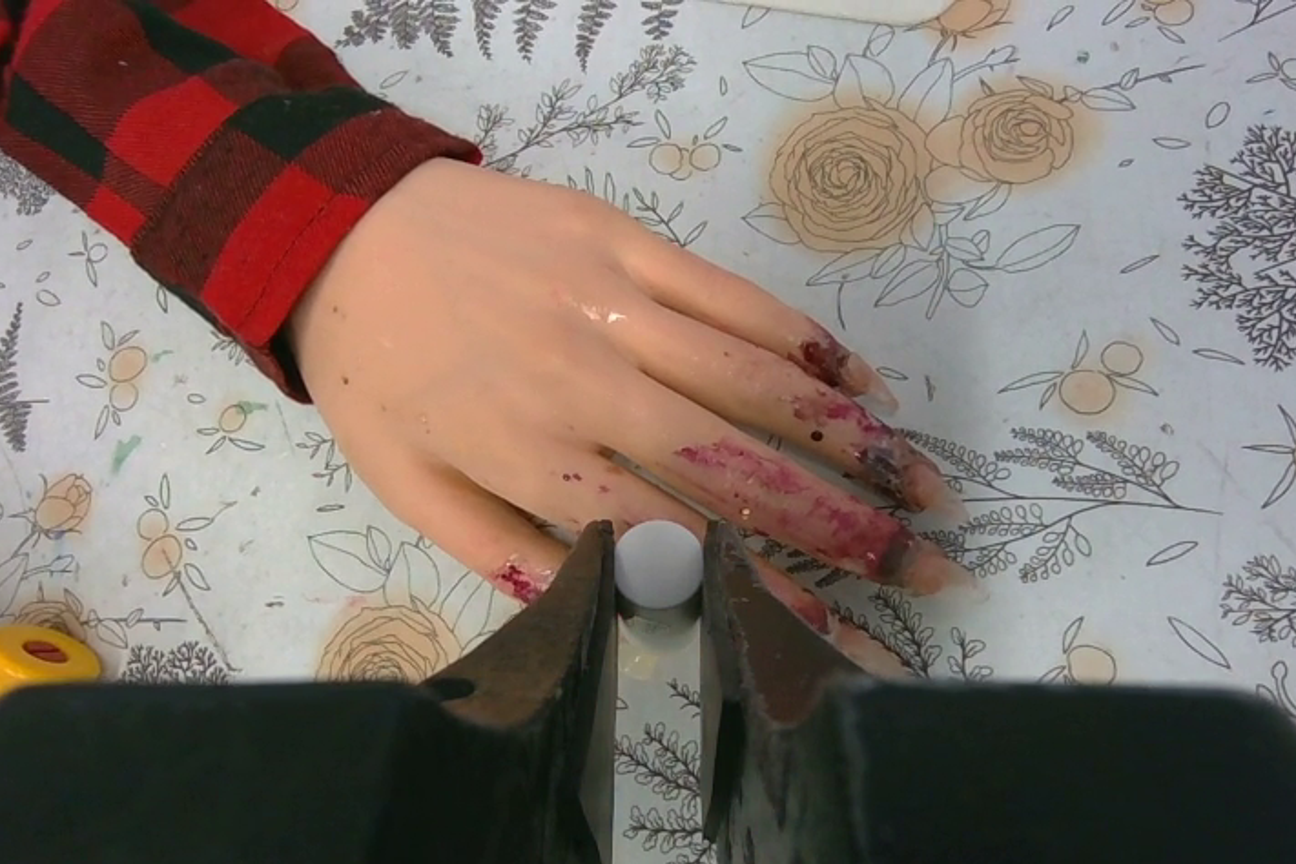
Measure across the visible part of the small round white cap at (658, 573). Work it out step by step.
Actual size ≈ 1.5 cm
Endpoints: (658, 520), (658, 609)
Size in the image = 609 - 520 = 89 px
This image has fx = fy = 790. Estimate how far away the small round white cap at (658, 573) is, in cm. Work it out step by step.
Depth = focal length · actual size / size in the image = 790 · 1.5 / 89 = 13.3 cm
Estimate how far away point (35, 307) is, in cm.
24.5
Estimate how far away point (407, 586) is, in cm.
20.0
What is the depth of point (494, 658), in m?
0.086
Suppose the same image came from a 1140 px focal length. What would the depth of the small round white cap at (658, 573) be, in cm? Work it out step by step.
Depth = focal length · actual size / size in the image = 1140 · 1.5 / 89 = 19.2 cm
